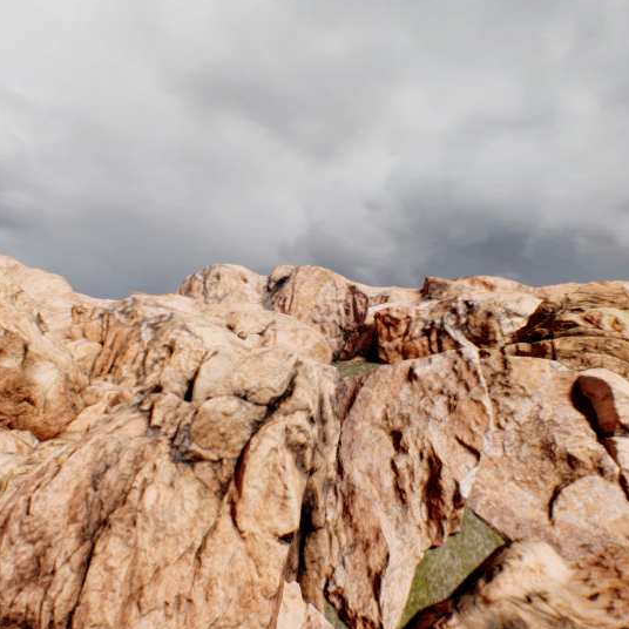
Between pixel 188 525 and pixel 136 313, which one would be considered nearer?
pixel 188 525

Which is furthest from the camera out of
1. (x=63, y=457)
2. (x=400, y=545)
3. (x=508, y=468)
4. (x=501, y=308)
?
(x=501, y=308)

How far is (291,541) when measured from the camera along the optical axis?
1074cm

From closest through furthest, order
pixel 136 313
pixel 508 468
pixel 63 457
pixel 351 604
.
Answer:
pixel 351 604, pixel 508 468, pixel 63 457, pixel 136 313

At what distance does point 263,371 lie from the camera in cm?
1341

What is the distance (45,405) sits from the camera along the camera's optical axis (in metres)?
37.2

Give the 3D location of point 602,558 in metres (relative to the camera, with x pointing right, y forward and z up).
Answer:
(7.78, 9.75, -6.59)

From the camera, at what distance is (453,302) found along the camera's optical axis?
67.2 meters

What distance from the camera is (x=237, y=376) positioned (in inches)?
539

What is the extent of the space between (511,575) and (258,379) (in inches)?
357

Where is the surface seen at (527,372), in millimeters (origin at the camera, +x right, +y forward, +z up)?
(8323, 14213, -2291)

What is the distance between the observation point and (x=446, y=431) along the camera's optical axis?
11878 millimetres

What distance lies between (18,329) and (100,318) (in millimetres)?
31424

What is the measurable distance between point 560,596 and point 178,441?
11547mm

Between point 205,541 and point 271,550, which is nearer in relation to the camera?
point 271,550

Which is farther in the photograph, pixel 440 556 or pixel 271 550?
pixel 440 556

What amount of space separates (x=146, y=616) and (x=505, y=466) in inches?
448

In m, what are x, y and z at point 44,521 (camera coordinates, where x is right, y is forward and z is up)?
(-7.80, 11.36, -6.02)

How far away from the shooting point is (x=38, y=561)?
37.3 feet

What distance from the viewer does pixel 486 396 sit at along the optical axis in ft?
38.6

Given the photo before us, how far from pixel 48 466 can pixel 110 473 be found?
2720 mm

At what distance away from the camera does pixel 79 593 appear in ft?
36.3

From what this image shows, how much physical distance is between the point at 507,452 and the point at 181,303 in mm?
72794
